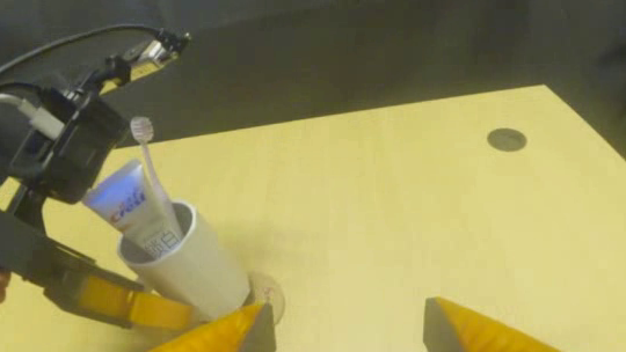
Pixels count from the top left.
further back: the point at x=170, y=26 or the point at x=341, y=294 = point at x=170, y=26
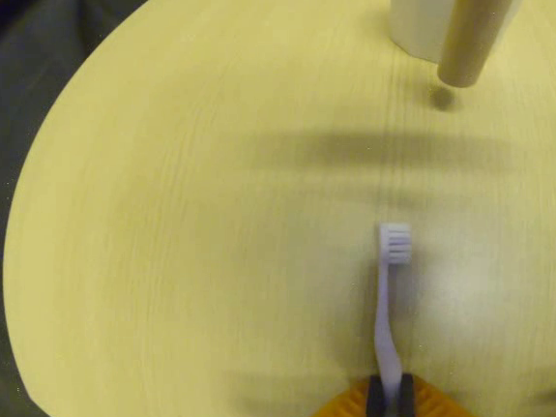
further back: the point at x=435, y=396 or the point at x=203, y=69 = point at x=203, y=69
